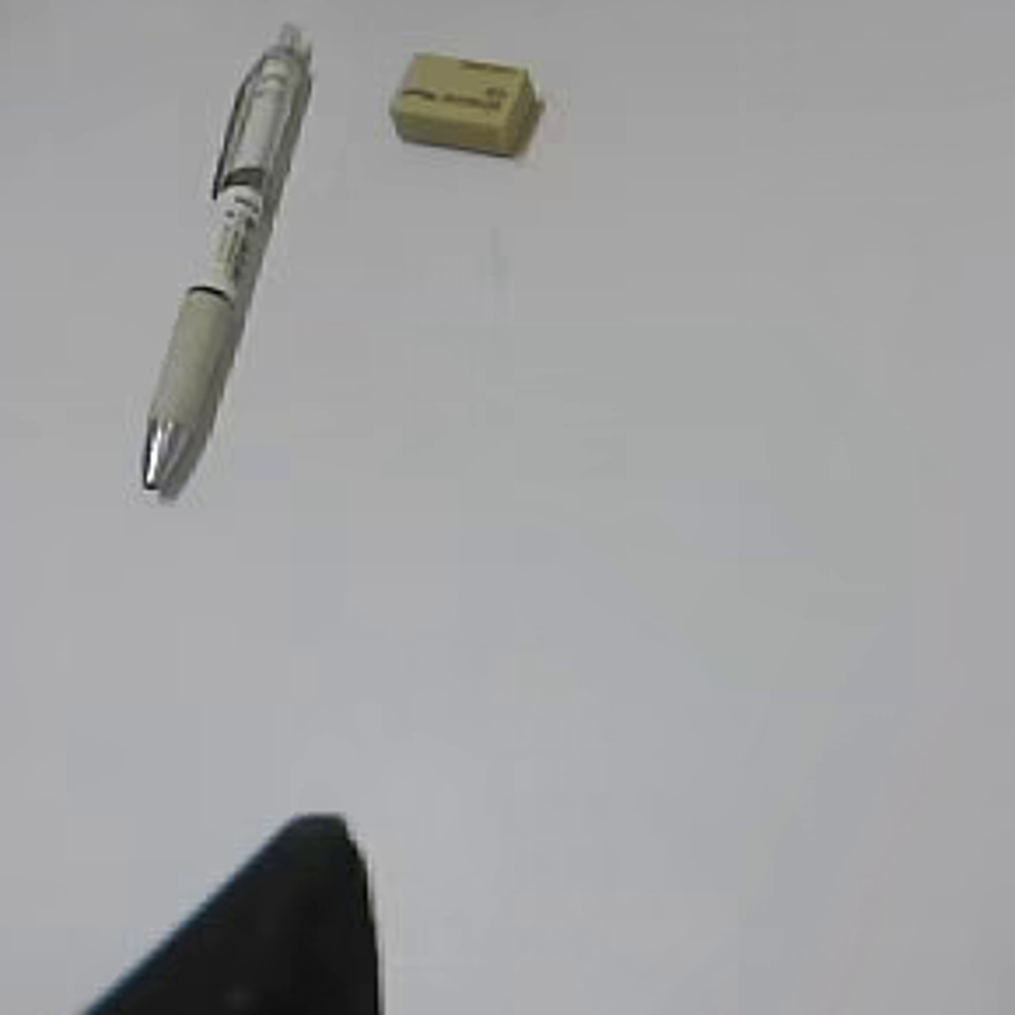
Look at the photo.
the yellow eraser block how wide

~22 millimeters

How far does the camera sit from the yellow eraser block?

~433 millimeters

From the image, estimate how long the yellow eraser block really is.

~35 millimeters

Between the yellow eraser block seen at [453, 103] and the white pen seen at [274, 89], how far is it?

~50 millimeters

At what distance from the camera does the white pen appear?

~446 millimeters

